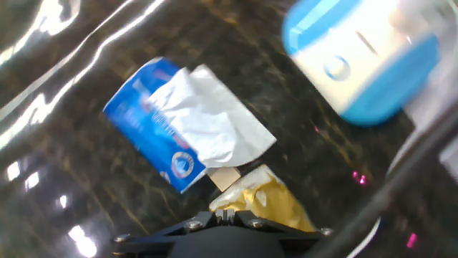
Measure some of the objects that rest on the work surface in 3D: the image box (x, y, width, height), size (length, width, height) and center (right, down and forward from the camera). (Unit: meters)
blue and white container: [104, 58, 172, 135], [0.176, 0.131, 0.058], [-0.047, -0.005, 0.398] m
blue packet: [104, 58, 101, 135], [0.141, 0.100, 0.048], [-0.071, -0.006, 0.402] m

